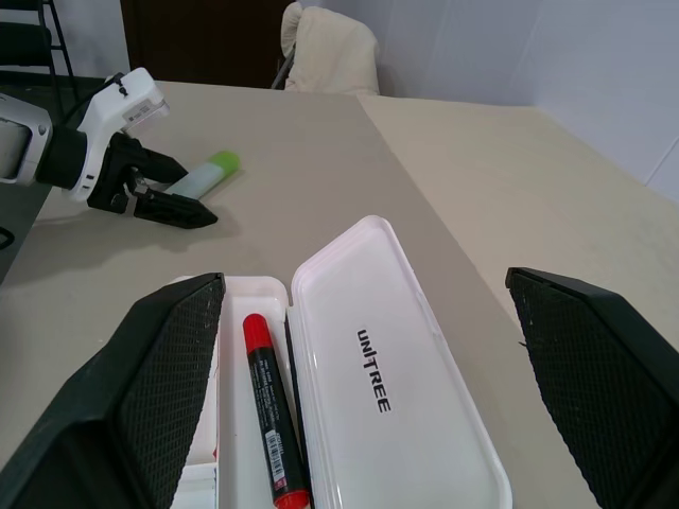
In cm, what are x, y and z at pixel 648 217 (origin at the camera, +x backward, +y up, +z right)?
(-52.5, 4.5, 39.7)

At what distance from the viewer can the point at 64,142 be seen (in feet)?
1.023

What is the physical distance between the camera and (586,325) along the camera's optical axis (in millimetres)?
72

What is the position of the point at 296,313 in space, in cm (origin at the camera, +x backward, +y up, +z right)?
(-29.9, -4.3, -2.7)

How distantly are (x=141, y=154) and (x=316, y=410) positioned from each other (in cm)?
26.2

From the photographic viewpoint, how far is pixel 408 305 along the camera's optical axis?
0.238 m

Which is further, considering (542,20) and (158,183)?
(542,20)

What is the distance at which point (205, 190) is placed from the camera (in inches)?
16.92

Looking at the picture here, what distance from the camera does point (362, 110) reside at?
2.219ft

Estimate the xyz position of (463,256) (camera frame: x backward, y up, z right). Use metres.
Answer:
(-0.413, -0.003, 0.126)

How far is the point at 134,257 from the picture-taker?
348 millimetres

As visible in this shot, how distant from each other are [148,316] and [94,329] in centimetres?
26.3

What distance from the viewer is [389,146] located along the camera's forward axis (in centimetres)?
58.3

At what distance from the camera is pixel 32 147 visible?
297 millimetres

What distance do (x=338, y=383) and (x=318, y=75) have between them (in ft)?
3.935

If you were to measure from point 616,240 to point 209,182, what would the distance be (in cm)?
45.7

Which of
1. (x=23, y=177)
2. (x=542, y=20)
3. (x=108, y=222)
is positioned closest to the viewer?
(x=23, y=177)

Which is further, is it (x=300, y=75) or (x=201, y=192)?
(x=300, y=75)

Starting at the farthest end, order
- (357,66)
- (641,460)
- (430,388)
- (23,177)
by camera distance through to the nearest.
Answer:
(357,66)
(23,177)
(430,388)
(641,460)

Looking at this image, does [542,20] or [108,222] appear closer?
[108,222]

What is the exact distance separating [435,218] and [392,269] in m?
0.216

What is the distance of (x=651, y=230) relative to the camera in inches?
19.73

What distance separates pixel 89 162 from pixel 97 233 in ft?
0.232
